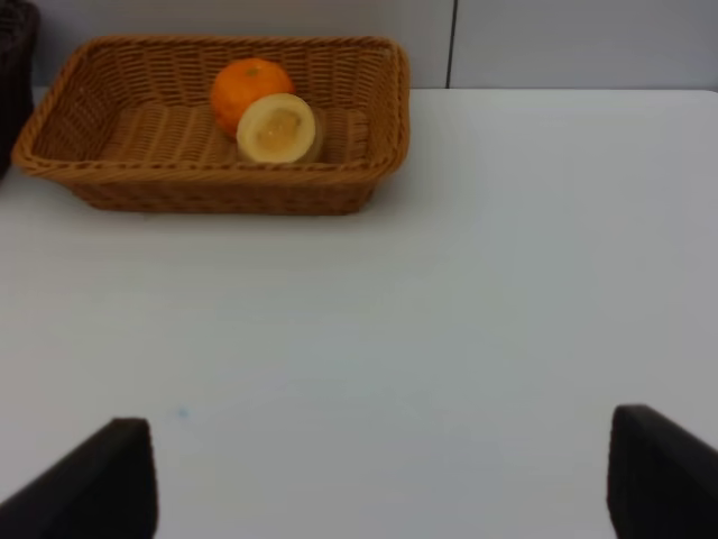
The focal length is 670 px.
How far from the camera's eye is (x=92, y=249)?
513 millimetres

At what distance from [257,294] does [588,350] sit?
22.5 cm

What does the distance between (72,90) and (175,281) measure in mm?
201

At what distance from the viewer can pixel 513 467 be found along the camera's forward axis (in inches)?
14.98

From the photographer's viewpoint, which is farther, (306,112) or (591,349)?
(306,112)

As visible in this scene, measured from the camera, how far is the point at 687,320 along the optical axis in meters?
0.450

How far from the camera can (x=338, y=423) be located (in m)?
0.402

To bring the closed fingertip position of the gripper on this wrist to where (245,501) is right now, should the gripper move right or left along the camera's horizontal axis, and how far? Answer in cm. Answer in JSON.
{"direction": "left", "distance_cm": 6.6}

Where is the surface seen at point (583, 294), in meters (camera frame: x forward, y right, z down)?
(0.468, 0.156, 0.014)

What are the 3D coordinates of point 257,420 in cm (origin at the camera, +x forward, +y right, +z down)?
(40.6, -6.0, 8.8)

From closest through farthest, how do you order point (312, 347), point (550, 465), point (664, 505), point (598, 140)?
point (664, 505) → point (550, 465) → point (312, 347) → point (598, 140)

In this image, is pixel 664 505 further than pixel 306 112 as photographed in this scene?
No

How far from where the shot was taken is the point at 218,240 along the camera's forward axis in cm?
51.6

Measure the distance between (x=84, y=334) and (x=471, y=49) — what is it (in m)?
0.410

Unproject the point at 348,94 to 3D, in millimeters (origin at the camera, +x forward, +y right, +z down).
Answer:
(612, -9, -162)

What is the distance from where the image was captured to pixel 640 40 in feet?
1.997

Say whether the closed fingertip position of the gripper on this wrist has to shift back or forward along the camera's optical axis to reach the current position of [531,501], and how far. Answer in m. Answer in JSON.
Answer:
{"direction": "forward", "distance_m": 0.247}

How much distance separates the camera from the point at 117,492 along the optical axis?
103 millimetres

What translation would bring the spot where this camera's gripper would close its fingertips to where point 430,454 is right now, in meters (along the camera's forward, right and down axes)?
(0.268, 0.036, 0.072)

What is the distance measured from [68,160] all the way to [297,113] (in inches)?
7.13

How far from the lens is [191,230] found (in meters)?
0.525

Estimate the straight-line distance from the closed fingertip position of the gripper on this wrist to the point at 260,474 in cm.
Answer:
28.1

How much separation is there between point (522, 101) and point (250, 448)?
1.366ft

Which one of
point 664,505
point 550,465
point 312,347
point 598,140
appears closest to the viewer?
point 664,505

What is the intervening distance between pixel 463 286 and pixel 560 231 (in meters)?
0.095

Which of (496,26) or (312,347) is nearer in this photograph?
(312,347)

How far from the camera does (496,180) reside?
0.556 meters
